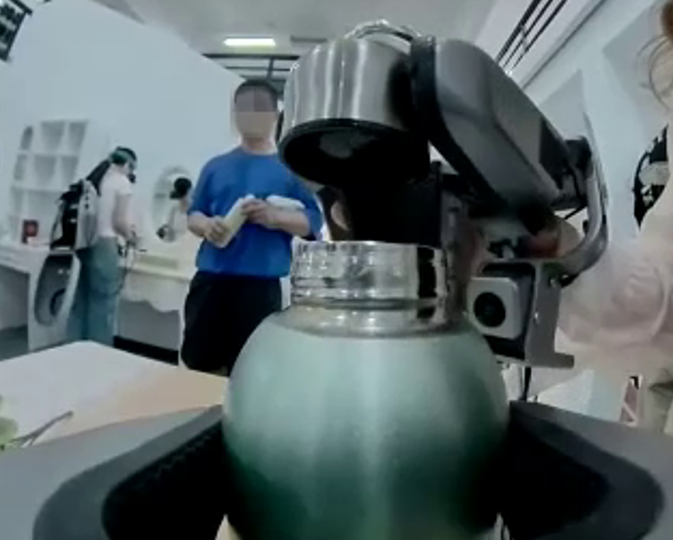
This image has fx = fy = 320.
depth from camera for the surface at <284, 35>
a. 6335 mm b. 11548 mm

a.

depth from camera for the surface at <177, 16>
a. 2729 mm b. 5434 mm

b.

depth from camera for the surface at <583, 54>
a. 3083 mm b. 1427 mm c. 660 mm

b.

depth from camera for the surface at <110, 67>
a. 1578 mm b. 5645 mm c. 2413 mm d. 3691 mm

c.

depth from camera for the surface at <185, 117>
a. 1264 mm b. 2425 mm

b.

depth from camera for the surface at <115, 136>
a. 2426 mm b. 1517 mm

a.

